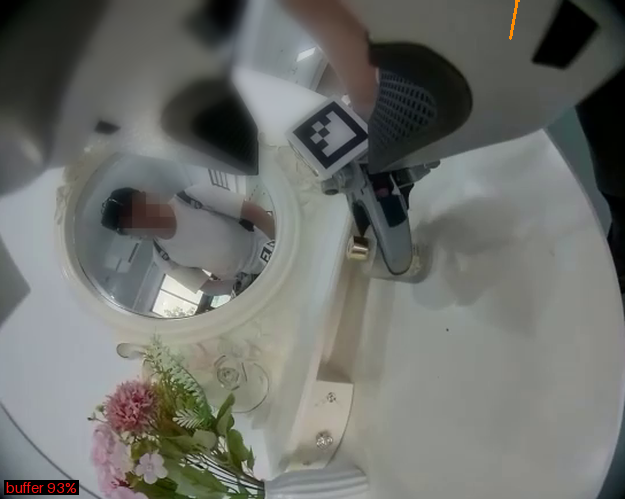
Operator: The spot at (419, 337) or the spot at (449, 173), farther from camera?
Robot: The spot at (449, 173).
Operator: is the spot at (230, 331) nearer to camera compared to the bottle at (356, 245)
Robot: No.
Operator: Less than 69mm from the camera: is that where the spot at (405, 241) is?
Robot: No.
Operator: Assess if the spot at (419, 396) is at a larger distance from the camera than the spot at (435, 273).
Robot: No.
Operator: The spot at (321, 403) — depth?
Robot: 188mm.
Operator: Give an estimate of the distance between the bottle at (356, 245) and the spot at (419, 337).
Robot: 130mm.
